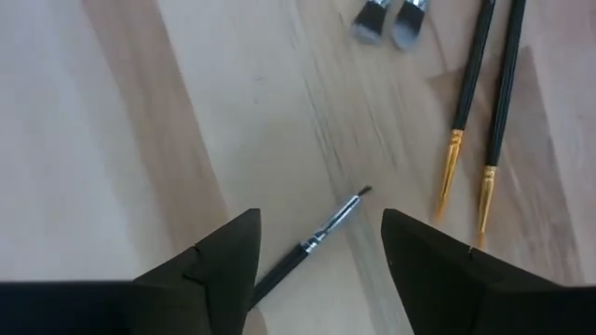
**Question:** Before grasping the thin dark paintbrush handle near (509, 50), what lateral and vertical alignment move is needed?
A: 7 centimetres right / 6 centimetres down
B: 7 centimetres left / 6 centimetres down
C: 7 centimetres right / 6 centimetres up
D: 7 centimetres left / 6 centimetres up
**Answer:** C

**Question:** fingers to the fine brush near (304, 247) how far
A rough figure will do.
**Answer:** 2 centimetres

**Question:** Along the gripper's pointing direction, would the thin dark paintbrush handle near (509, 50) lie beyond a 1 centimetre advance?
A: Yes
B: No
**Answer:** A

